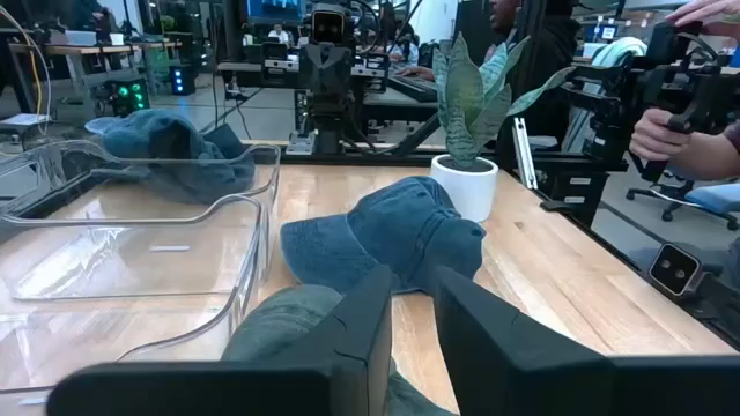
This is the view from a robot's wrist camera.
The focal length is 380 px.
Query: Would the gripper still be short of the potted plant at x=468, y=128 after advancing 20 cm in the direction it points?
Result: yes
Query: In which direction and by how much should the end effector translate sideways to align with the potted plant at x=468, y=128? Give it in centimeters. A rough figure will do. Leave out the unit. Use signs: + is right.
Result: +12
